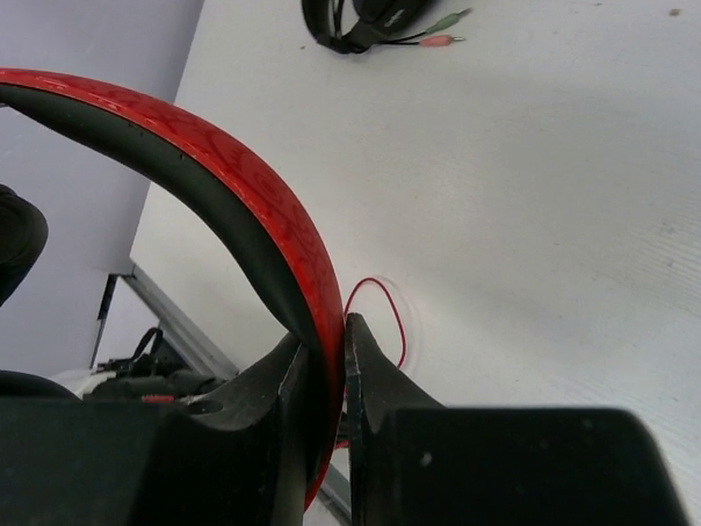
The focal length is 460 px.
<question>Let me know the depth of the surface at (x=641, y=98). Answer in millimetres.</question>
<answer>Roughly 331 mm.</answer>
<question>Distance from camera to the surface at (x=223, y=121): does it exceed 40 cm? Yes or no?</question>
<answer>Yes.</answer>
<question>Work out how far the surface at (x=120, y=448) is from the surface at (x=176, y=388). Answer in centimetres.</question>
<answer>Roughly 40.8 cm.</answer>
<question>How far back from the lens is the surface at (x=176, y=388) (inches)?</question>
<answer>Roughly 15.9 in.</answer>
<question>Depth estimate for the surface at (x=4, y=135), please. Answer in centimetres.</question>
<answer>Roughly 68.8 cm.</answer>
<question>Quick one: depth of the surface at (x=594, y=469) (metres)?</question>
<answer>Roughly 0.031 m.</answer>
